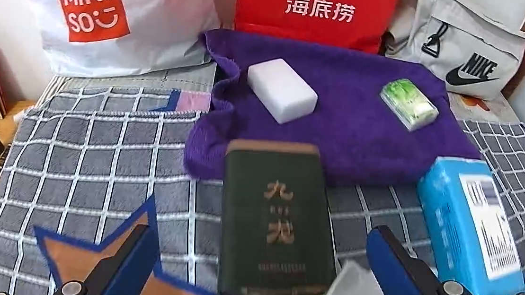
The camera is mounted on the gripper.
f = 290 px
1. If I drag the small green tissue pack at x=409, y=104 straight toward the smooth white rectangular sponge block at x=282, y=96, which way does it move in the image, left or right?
left
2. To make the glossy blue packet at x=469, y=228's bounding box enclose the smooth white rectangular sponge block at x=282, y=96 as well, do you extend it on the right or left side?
left
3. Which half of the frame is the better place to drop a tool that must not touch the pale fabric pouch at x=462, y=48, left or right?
left
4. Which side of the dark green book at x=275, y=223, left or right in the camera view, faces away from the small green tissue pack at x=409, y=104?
left
